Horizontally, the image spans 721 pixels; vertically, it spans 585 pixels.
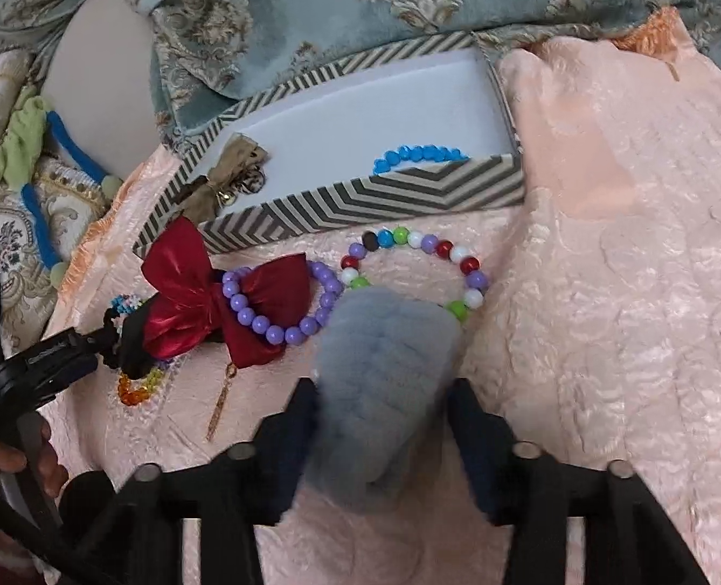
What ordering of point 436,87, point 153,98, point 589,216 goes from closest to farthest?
point 589,216 → point 436,87 → point 153,98

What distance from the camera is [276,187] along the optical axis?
26.6 cm

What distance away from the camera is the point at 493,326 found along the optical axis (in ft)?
0.396

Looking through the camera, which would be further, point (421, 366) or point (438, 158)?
point (438, 158)

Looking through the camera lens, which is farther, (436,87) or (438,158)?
(436,87)

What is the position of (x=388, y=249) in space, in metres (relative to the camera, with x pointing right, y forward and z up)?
(0.015, 0.180, 0.024)

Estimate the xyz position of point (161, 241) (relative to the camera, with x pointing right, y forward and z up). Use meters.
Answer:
(-0.120, 0.173, 0.031)

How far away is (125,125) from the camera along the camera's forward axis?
1.779 ft

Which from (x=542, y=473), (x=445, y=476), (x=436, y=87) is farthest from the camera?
(x=436, y=87)

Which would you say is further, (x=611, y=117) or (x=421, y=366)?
(x=611, y=117)

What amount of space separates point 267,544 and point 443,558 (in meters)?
0.079

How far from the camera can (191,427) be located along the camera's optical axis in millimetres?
166

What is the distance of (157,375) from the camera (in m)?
0.202

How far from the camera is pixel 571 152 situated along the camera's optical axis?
169 mm

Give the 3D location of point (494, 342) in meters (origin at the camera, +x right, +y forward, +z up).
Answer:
(0.050, 0.116, -0.018)

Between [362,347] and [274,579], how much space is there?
4.57 inches

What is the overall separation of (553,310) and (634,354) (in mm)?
41

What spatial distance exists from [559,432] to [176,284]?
0.202m

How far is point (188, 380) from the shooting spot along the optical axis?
188mm

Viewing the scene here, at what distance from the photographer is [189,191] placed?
30.1cm

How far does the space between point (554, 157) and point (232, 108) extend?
0.379m

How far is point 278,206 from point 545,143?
16.9 centimetres

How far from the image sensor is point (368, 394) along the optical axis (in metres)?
0.101
